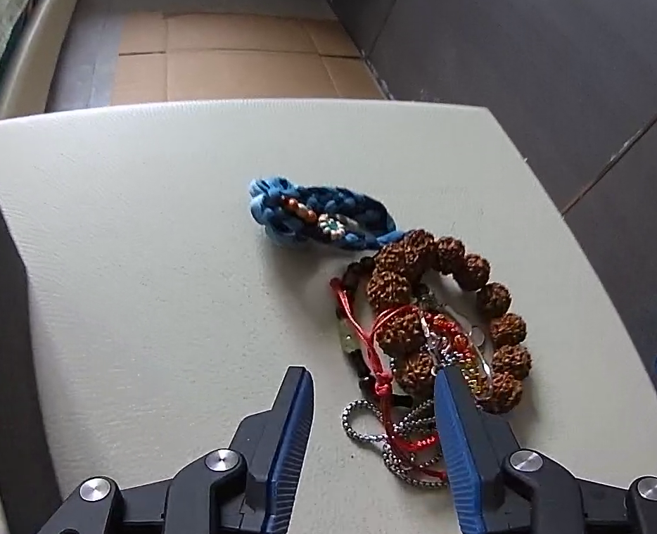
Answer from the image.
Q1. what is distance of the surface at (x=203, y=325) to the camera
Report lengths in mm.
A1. 174

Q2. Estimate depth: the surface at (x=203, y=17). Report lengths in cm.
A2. 109.3

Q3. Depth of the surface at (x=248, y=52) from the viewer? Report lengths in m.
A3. 1.045

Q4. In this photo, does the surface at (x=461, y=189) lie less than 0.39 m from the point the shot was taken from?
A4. yes

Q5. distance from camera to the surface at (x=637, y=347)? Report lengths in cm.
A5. 53.3

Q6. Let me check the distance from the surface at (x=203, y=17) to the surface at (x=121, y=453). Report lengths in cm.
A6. 128.4

